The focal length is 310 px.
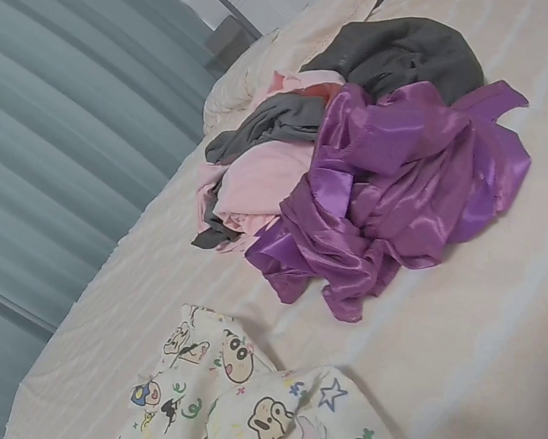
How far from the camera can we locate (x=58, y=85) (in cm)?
115.9

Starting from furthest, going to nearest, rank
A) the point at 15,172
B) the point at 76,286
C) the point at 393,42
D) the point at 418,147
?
the point at 76,286
the point at 15,172
the point at 393,42
the point at 418,147

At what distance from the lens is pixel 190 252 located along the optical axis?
0.555 meters

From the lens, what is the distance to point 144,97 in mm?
1383

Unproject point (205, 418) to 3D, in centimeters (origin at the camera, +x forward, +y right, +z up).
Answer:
(23.9, -5.7, -18.0)

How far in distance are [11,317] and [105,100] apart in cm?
119.9

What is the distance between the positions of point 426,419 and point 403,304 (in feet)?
0.280

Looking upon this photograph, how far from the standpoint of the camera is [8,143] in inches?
42.60

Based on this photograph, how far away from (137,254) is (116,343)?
0.350 m

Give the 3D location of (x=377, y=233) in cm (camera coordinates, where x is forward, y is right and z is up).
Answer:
(23.8, 7.8, -0.8)

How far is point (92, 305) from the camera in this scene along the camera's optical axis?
2.820 ft

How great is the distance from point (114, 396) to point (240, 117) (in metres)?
0.787

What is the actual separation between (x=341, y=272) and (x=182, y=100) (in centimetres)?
150.3

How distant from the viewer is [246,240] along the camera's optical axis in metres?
0.420

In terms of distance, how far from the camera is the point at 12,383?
3.826 ft

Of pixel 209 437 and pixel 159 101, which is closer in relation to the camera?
pixel 209 437

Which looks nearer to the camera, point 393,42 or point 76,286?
point 393,42

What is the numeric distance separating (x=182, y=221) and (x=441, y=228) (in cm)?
59.8

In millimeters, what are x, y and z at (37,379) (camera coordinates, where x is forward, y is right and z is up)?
(817, -863, -565)

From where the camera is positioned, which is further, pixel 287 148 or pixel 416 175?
pixel 287 148

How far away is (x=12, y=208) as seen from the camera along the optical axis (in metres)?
1.129

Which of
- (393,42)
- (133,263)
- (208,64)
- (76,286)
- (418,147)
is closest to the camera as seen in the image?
(418,147)

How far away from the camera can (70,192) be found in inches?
49.37
